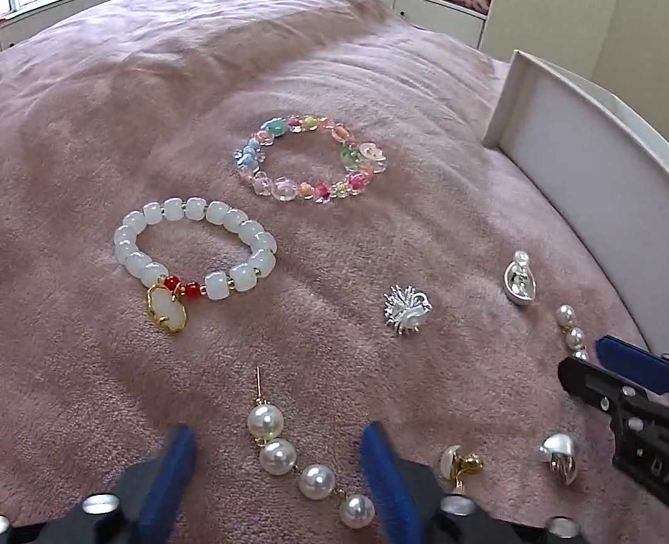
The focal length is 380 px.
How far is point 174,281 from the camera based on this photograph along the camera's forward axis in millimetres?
132

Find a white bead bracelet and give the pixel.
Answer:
[195, 251]

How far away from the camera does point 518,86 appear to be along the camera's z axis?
0.268 m

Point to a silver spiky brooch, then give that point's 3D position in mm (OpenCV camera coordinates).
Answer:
(407, 310), at (29, 15, 150)

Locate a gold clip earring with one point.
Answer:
(460,462)

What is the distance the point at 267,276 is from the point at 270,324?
0.022m

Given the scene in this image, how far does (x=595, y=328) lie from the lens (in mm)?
187

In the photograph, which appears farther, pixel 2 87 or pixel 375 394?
pixel 2 87

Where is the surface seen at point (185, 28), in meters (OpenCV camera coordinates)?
(-0.126, -0.240, 0.290)

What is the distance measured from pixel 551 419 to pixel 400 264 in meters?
0.100

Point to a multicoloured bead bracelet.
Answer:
[308, 167]

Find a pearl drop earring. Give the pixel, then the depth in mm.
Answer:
(306, 474), 106 mm

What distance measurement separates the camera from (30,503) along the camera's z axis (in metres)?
0.071

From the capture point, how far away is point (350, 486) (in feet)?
0.361

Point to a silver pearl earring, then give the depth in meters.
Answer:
(559, 456), 0.132 meters

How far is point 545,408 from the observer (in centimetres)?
14.7

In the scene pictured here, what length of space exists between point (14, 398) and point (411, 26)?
798 mm

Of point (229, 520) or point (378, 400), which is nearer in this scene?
point (229, 520)

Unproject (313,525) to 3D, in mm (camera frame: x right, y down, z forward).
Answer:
(-4, 77, 99)

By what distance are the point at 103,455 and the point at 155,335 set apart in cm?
4.6

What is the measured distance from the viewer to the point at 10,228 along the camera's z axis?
0.129 meters

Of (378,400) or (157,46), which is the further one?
(157,46)

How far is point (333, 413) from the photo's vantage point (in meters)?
0.122
